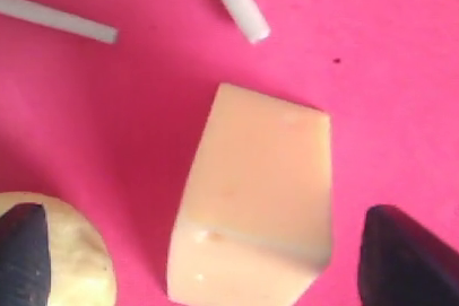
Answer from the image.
Are the jaws nearer the lemon at x=79, y=285 or the cheese wedge at x=256, y=195? The cheese wedge.
